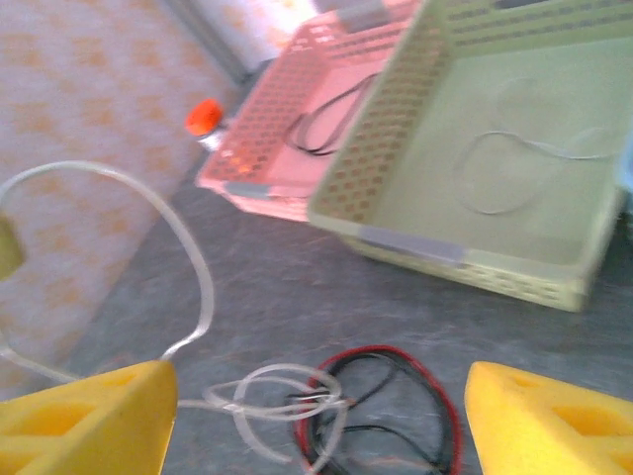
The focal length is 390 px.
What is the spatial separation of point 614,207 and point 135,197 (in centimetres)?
71.3

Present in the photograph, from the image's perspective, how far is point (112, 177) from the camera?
2.221 feet

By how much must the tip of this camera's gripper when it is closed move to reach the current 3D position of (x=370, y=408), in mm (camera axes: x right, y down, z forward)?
(38, 100, 205)

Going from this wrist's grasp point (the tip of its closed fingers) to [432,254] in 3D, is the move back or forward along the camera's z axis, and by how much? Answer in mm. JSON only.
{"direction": "forward", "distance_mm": 150}

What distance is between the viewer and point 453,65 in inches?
17.49

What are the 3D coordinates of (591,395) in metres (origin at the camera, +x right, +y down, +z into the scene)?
(0.051, 0.030, 0.073)

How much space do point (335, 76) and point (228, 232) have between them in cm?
28.0

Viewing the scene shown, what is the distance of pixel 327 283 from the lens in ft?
1.268

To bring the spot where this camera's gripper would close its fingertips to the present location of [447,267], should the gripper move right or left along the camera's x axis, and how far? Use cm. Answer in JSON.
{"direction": "right", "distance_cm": 9.4}

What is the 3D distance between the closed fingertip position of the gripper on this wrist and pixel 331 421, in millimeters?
246

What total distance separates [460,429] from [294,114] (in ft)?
1.478

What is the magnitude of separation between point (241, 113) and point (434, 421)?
41.4cm

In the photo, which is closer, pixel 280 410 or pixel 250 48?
pixel 280 410

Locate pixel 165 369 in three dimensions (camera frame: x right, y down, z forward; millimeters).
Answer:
(-35, 31, 88)

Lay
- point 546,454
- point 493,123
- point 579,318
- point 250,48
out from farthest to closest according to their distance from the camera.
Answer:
point 250,48 → point 493,123 → point 579,318 → point 546,454

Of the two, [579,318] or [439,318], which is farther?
[439,318]

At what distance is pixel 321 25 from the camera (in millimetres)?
528

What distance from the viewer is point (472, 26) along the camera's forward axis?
0.407 m

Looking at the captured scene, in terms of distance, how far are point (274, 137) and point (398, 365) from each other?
36.2 cm

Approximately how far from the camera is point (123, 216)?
699 millimetres

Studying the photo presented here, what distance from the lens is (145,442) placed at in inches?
3.10

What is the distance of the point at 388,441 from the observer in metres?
0.279

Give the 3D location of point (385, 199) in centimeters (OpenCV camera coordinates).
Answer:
(6.6, -3.6, 39.6)

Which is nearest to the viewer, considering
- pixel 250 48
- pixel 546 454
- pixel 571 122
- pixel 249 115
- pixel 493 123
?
pixel 546 454

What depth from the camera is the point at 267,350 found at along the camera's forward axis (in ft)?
1.258

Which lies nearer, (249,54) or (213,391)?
(213,391)
